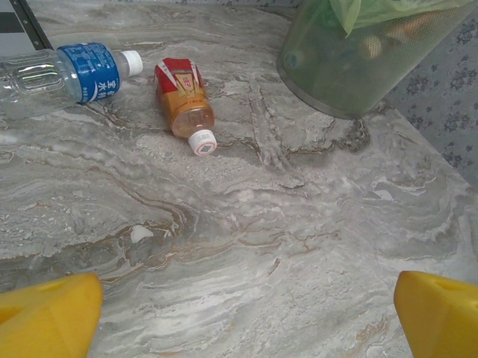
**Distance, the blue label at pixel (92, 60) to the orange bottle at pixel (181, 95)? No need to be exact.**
Just about 0.10 metres.

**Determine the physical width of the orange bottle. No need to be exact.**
0.05 metres or so.

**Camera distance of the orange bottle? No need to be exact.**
I'd say 0.35 metres.

